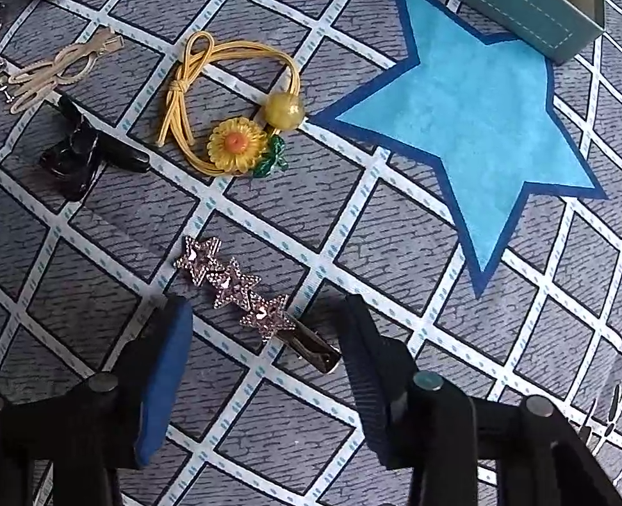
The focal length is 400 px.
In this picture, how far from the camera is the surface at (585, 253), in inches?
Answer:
Somewhere near 5.7 in.
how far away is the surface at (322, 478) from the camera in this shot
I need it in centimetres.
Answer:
I'd estimate 12.7 cm.
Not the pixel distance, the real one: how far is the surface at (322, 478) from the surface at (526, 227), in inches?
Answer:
About 4.8 in.
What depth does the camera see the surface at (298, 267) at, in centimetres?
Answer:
The depth is 12.9 cm.
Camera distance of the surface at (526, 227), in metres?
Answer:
That's 0.141 m.
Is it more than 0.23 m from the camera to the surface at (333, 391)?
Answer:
no
